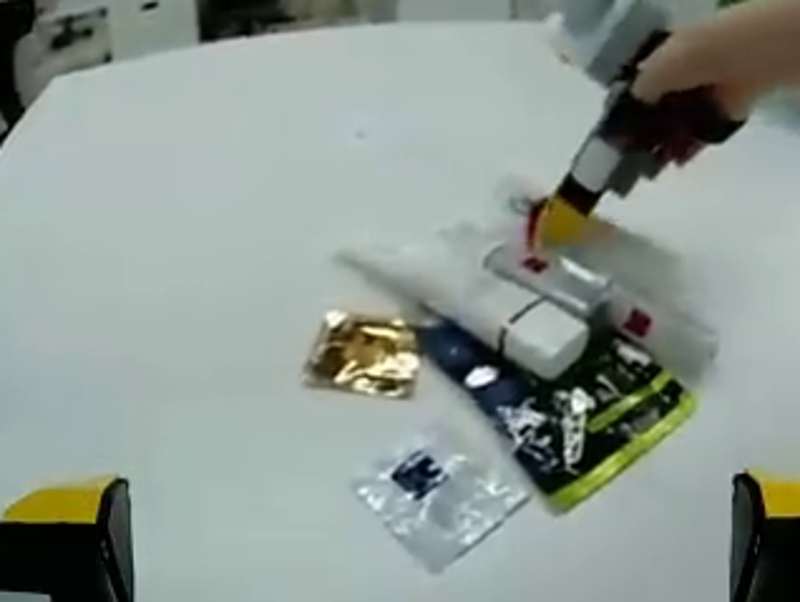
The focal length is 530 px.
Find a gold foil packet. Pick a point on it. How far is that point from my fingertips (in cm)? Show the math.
Where the fingertips would meet: pixel (408, 463), depth: about 12.4 cm
Gold foil packet: pixel (363, 353), depth: about 31.3 cm
Ahead = object depth - fingertip depth = 31.3 - 12.4 = 18.9 cm
Right of the fingertips: about -3.0 cm
Down from the fingertips: about 0.7 cm
Distance = sqrt(ahead^2 + right^2 + down^2) = sqrt(18.9^2 + (-3.0)^2 + 0.7^2) = 19.1 cm
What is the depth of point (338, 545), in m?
0.215
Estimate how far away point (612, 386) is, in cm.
29.0
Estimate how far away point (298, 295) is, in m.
0.354
